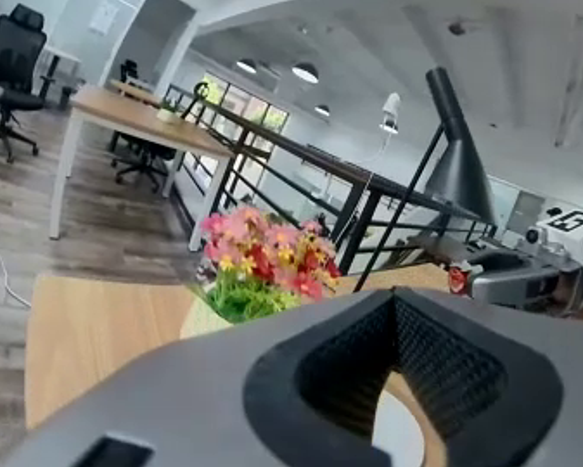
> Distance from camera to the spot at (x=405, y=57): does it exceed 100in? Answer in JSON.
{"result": true}
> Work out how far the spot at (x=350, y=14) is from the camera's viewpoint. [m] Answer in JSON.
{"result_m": 3.379}
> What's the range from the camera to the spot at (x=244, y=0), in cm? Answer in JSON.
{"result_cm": 269.0}
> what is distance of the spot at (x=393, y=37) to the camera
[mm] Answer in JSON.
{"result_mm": 3431}
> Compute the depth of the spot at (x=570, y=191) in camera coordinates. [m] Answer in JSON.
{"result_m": 3.631}
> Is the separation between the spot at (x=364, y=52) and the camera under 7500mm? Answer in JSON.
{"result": true}
